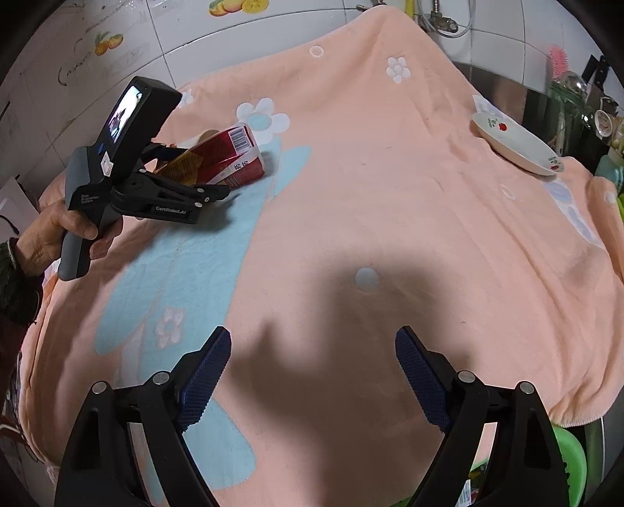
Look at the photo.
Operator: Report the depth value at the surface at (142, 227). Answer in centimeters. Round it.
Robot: approx. 28 cm
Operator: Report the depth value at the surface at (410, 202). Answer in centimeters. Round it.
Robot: approx. 21 cm
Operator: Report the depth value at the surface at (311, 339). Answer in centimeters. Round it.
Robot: approx. 16 cm
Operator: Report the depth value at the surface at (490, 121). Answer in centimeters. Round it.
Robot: approx. 29 cm
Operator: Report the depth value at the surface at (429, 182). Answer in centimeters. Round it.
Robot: approx. 22 cm
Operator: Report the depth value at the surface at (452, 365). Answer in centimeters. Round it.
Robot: approx. 12 cm
